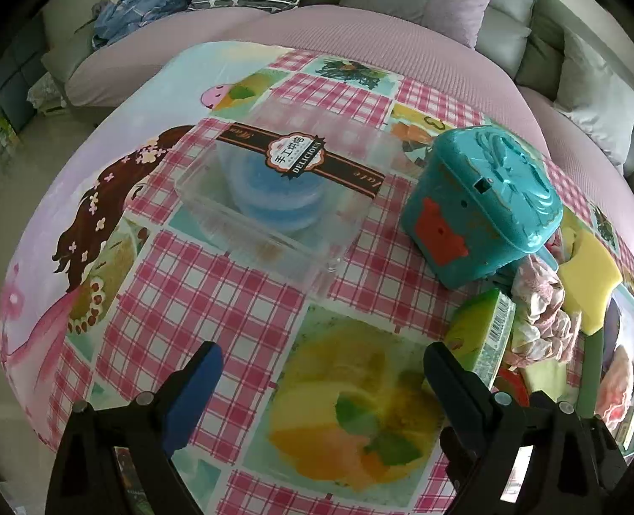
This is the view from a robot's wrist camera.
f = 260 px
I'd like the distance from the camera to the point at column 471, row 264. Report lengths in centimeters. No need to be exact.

13 centimeters.

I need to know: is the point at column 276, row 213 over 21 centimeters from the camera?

No.

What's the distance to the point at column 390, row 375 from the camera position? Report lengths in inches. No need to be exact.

5 inches.

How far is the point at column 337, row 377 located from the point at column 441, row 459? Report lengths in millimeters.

96 millimeters.

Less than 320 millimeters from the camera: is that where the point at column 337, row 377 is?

Yes.

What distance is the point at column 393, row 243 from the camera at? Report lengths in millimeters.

175 millimeters.

